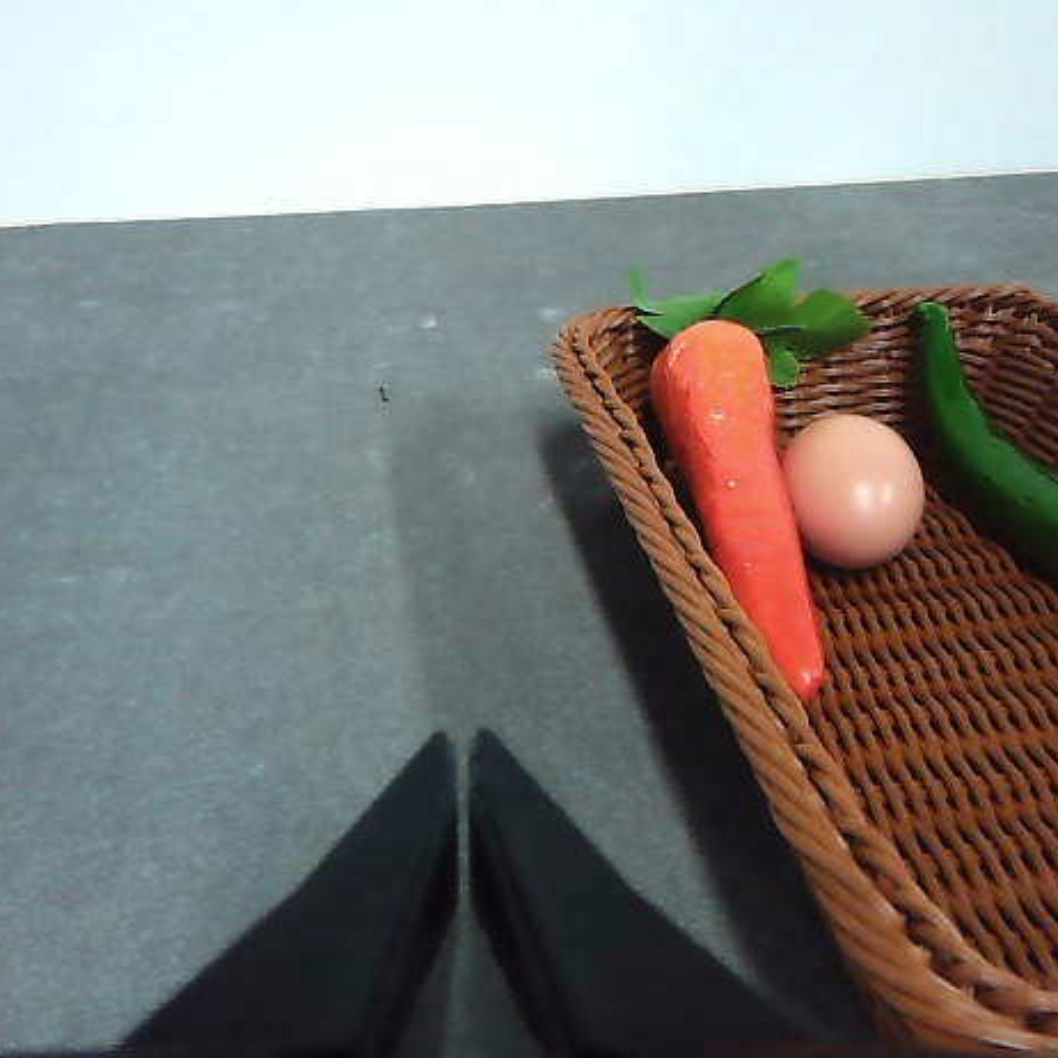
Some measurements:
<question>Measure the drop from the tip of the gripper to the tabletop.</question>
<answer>123 millimetres</answer>
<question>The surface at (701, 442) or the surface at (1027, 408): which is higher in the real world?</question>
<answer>the surface at (701, 442)</answer>
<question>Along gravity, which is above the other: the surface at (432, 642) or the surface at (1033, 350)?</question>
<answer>the surface at (1033, 350)</answer>
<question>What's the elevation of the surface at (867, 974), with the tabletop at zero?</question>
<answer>58 millimetres</answer>
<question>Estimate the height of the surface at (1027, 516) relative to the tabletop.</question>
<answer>31 millimetres</answer>
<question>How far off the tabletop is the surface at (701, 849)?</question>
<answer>0 millimetres</answer>
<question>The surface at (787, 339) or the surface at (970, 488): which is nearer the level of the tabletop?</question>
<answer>the surface at (970, 488)</answer>
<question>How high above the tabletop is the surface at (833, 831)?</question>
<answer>65 millimetres</answer>
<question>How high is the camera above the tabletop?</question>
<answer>214 millimetres</answer>
